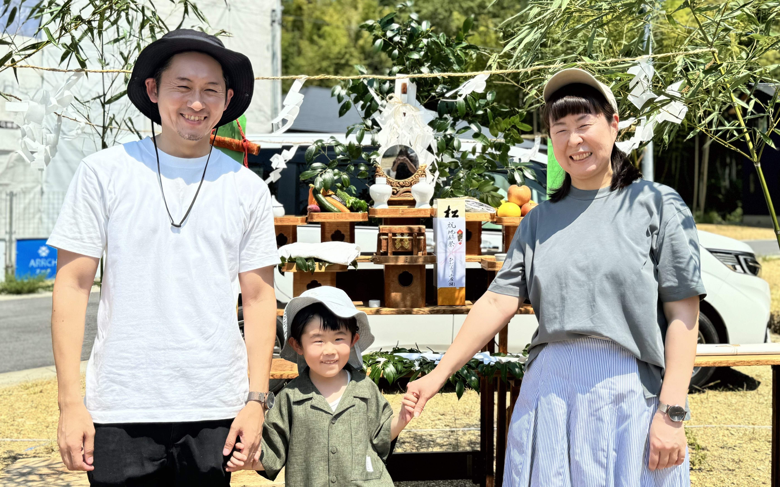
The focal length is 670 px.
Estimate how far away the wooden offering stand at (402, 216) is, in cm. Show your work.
Opposite edges: (368, 215), (435, 215)
Real size: about 28.6 cm
Size in pixels = 435 - 368 = 67 px
Depth = focal length * real size / size in pixels = 670 * 28.6 / 67 = 286.0 cm
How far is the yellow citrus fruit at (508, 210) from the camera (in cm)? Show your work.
Opposite edges: (496, 210), (521, 210)
Real size: about 10.8 cm
Size in pixels = 521 - 496 = 25 px
Depth = focal length * real size / size in pixels = 670 * 10.8 / 25 = 289.4 cm
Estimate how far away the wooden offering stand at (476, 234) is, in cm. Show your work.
Opposite edges: (479, 212), (479, 255)
Real size: about 19.8 cm
Size in pixels = 255 - 212 = 43 px
Depth = focal length * real size / size in pixels = 670 * 19.8 / 43 = 308.5 cm
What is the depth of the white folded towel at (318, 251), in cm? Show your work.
Opposite edges: (280, 247), (357, 256)
Real size: about 33.0 cm
Size in pixels = sqrt((357 - 280)^2 + (256 - 247)^2) = 78 px
Depth = focal length * real size / size in pixels = 670 * 33.0 / 78 = 283.5 cm
